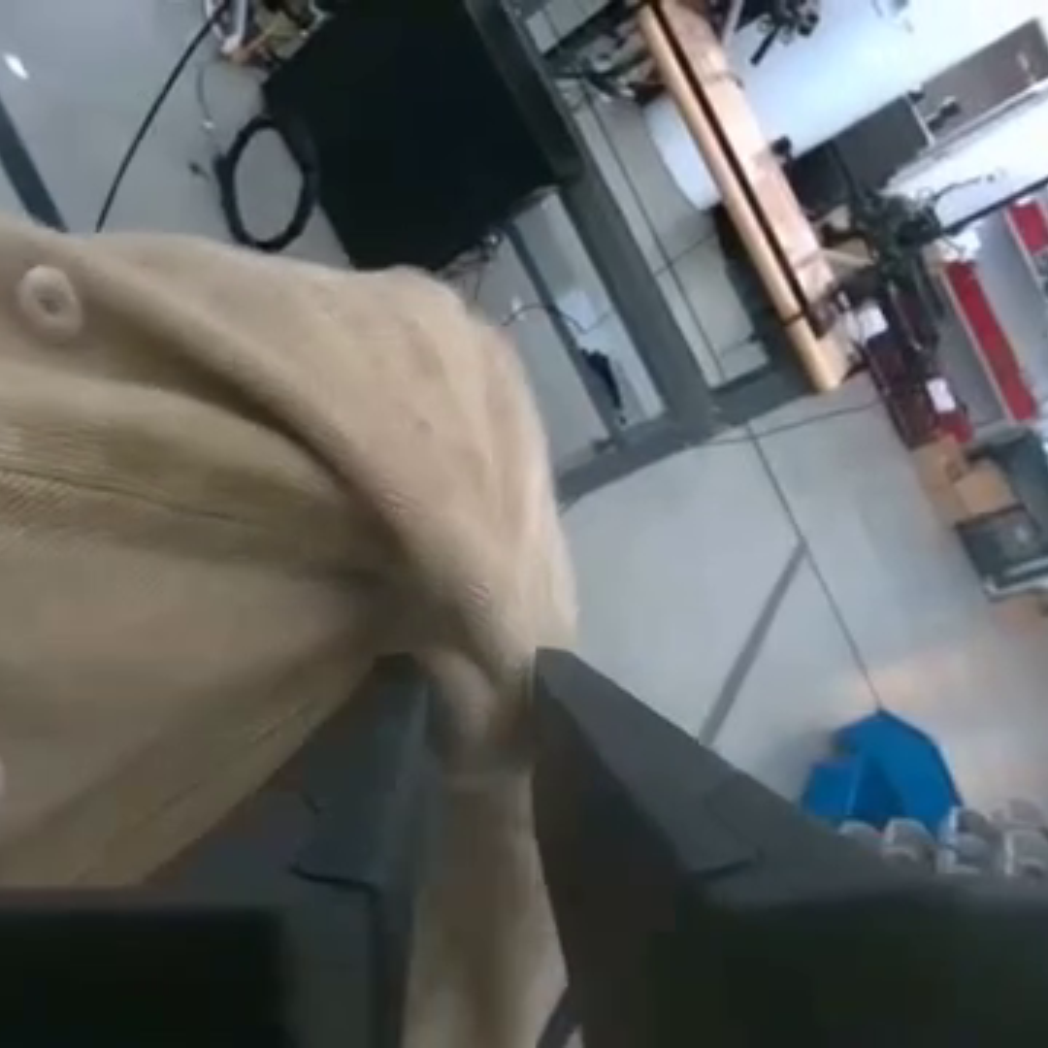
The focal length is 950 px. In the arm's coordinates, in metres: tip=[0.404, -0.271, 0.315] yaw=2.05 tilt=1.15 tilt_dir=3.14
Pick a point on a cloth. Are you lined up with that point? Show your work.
Cloth: at (42, 499)
Where the gripper would land if lowered straight down: (476, 691)
Offset right in the picture ≈ -0.043 m
Offset up in the picture ≈ 0.019 m
Picture right, in the arm's axes = (cos(yaw), sin(yaw)) = (cos(2.05), sin(2.05)) = (-0.461, 0.887)
Picture up, in the arm's axes = (-sin(yaw), cos(yaw)) = (-0.887, -0.461)
Move = offset right × picture right + offset up × picture up = -0.043 × (-0.461, 0.887) + 0.019 × (-0.887, -0.461) = (0.003, -0.047) m
Target = tip + move = (0.404, -0.271) + (0.003, -0.047) = (0.407, -0.318) m
Distance to move = √(0.003² + (-0.047)²) = 0.047 m
Lined up (within 0.02 m)? 0.047 ≥ 0.02, so no
